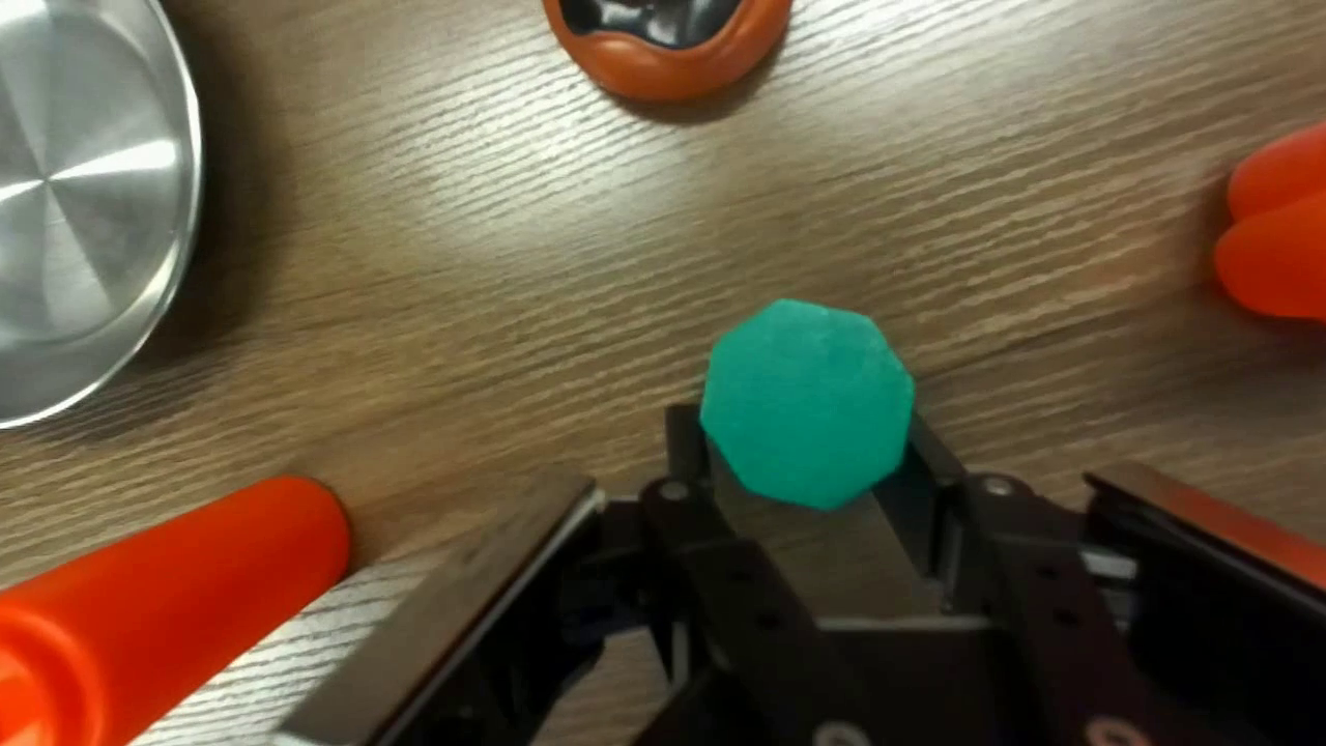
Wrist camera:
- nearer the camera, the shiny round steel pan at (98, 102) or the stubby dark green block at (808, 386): stubby dark green block
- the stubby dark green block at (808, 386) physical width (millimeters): 39
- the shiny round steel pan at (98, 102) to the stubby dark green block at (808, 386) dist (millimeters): 212
